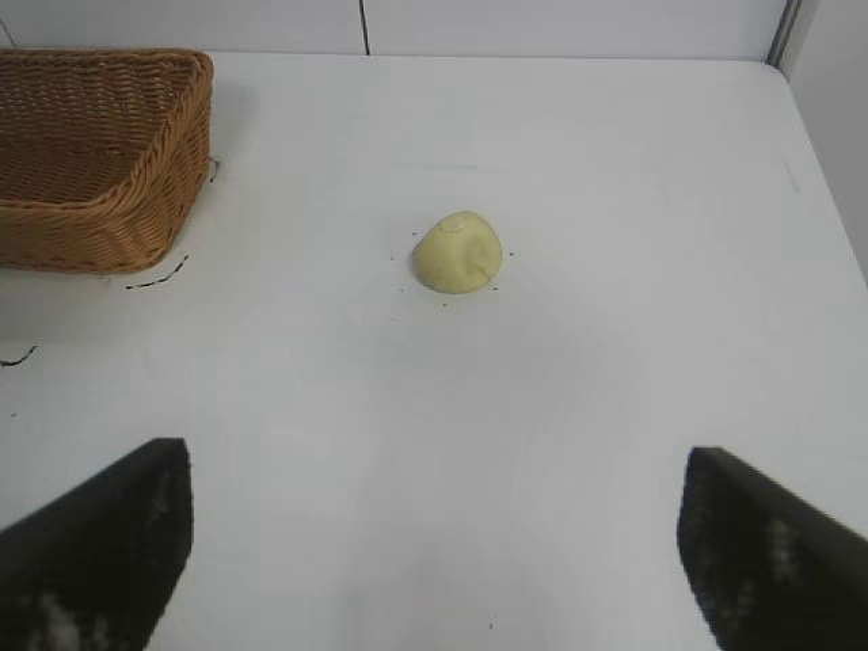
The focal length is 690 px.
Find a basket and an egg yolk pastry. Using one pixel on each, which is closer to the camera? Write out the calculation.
Basket: at (95, 162), depth ≈ 59.4 cm
Egg yolk pastry: at (459, 252), depth ≈ 47.0 cm
Depths: 47.0 < 59.4
Closer: egg yolk pastry
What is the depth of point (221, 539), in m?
0.372
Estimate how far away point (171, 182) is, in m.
0.500
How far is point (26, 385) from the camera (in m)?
0.443
